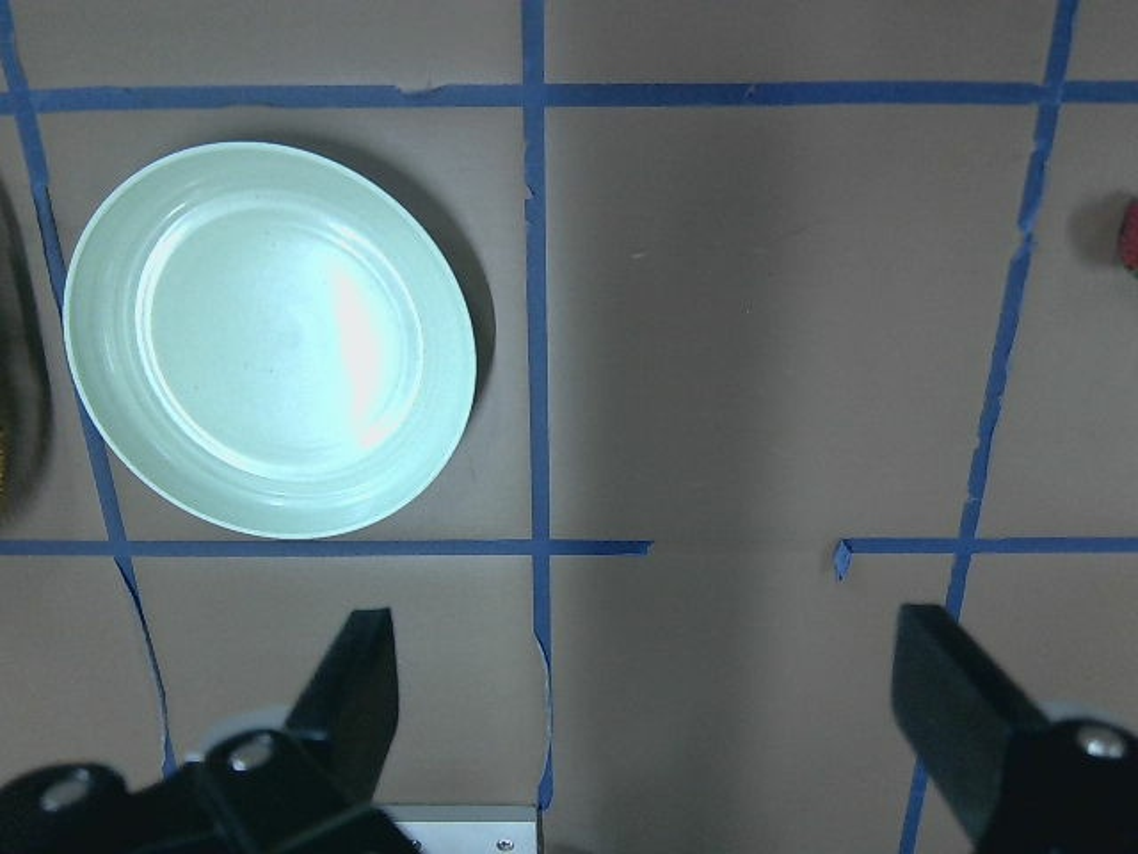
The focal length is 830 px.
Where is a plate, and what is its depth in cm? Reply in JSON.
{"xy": [271, 338], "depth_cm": 41.7}
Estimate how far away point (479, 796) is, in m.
0.534
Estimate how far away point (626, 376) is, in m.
0.430
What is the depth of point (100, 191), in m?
0.398
